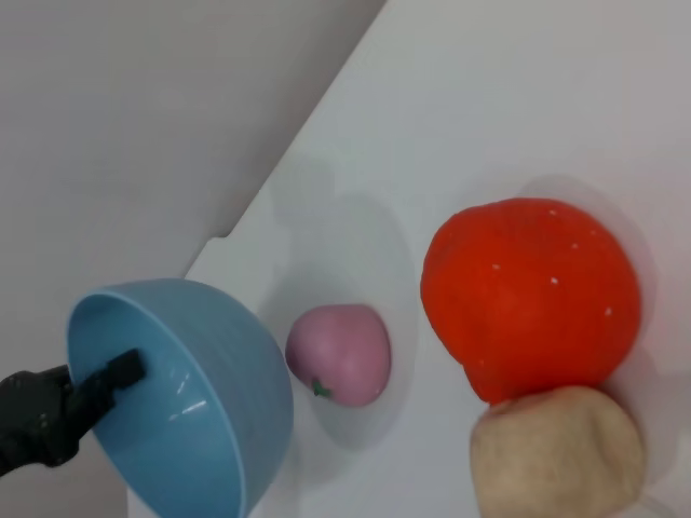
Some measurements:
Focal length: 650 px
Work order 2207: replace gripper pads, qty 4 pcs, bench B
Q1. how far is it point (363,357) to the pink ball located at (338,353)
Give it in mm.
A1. 14

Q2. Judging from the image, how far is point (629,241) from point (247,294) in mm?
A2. 375

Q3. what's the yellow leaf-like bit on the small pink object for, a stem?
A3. The bit on the pink object is green, not yellow, and it does look like a small stem or leaf.

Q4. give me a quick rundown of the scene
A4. A dark gripper at the left edge is at the rim of a tilted blue cup or bowl over a white surface. Nearby are a small pink rounded object, a big red lumpy one and a beige lumpy one touching the red one. The area beyond the surface's edge is plain grey.

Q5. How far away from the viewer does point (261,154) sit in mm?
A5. 572

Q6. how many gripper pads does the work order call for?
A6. It calls for 4 pcs.

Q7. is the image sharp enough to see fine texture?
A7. Not really, the image is rather soft, so fine texture is mostly lost.

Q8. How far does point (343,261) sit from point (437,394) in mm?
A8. 126

